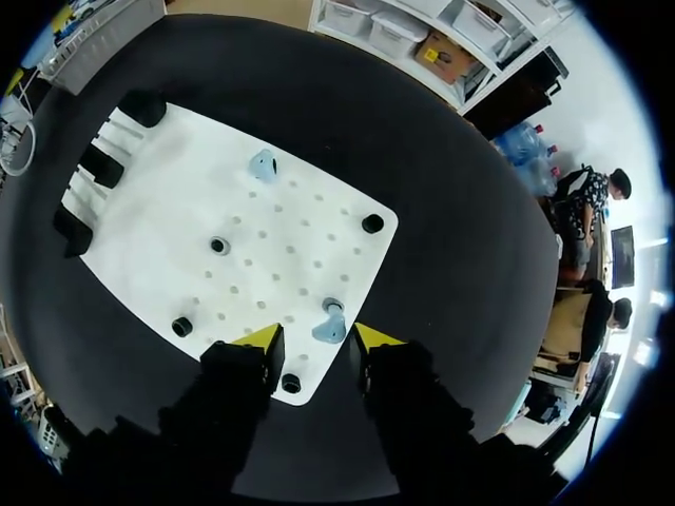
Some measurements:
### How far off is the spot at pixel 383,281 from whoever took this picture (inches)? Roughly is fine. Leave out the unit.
6

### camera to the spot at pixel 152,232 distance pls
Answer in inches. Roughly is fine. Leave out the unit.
5

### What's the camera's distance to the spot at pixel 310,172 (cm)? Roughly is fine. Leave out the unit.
15

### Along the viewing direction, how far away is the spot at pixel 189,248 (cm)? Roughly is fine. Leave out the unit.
13

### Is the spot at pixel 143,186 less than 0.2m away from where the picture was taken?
yep

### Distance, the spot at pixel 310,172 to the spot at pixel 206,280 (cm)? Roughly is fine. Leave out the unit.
10

